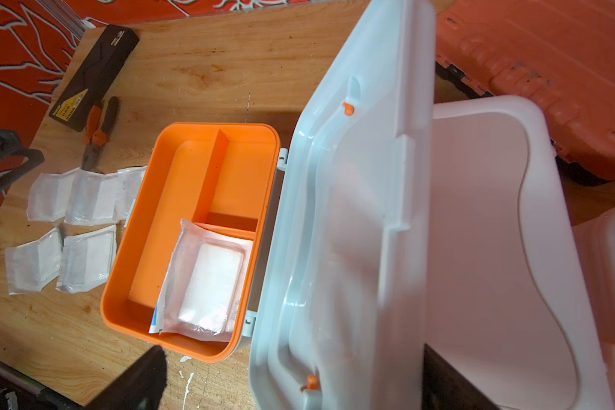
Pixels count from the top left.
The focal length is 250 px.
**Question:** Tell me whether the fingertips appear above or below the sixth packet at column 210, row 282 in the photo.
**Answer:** Below.

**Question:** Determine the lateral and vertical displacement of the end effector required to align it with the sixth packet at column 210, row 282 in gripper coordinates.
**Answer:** Left by 80 millimeters, down by 78 millimeters.

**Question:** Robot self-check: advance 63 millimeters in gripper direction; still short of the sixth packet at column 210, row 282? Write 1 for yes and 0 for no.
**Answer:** 1

